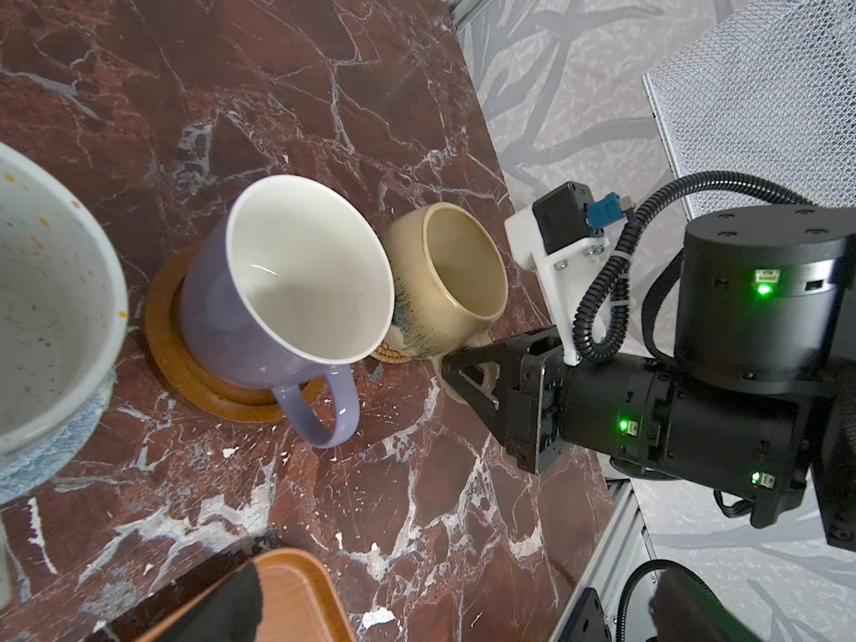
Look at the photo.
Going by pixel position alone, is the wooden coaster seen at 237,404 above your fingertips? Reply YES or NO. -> YES.
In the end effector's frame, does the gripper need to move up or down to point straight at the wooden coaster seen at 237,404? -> Down.
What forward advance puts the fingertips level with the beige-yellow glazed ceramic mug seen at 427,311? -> 19.8cm.
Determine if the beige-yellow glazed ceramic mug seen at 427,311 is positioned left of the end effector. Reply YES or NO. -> YES.
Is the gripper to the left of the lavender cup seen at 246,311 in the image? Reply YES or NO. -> NO.
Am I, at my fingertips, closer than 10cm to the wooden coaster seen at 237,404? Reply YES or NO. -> NO.
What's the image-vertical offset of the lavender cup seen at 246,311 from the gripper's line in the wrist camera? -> Up 3.0cm.
